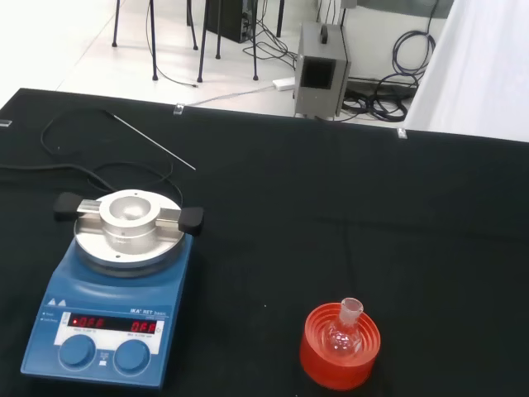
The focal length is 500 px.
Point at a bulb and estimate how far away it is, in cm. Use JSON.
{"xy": [340, 335], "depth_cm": 61.7}
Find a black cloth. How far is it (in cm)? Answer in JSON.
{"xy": [326, 212], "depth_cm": 88.5}
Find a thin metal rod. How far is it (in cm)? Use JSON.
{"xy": [116, 117], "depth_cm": 105.7}
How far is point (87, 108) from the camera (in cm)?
107.2
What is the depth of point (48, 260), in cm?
73.2
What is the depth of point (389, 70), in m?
2.77
